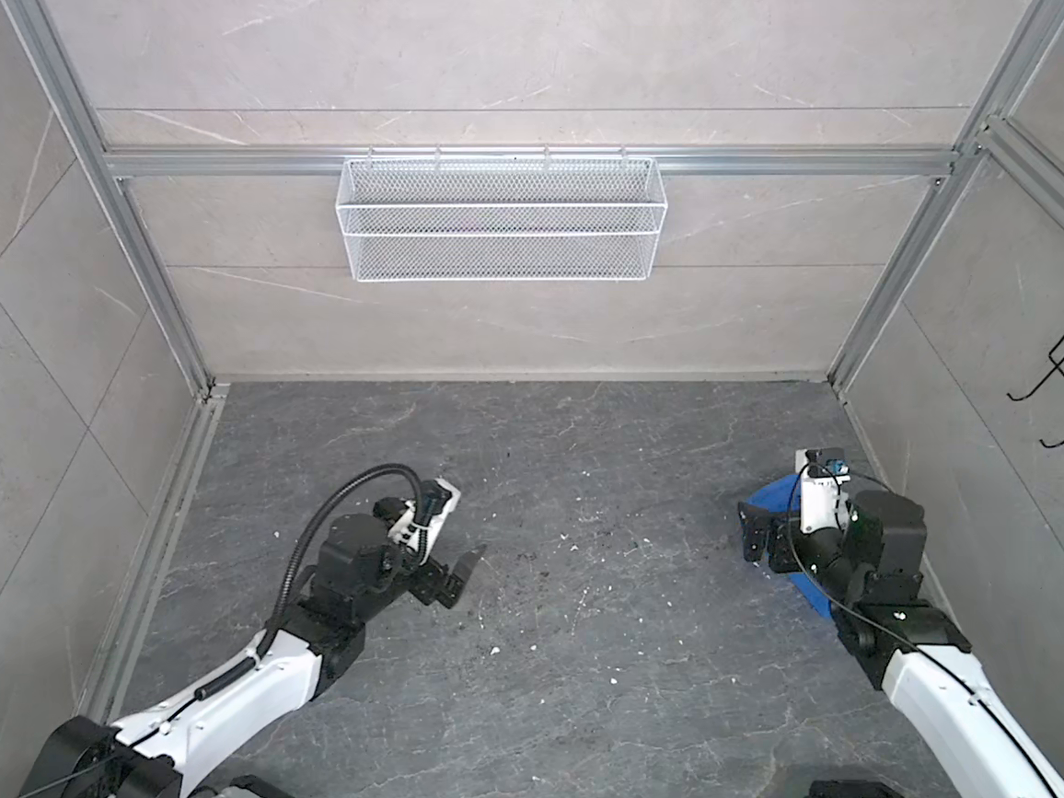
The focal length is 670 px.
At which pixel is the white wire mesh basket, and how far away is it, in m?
(392, 230), 0.959 m
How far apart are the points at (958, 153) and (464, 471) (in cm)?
84.2
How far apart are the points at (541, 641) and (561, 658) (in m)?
0.035
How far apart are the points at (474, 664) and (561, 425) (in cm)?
44.4
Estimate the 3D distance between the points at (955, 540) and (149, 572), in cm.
120.2
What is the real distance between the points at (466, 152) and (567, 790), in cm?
83.3
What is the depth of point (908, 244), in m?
1.037
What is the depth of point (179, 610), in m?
0.942
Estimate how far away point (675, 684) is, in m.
0.879
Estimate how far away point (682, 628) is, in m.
0.932
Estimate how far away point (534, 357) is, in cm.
124.2
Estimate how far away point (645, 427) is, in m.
1.166
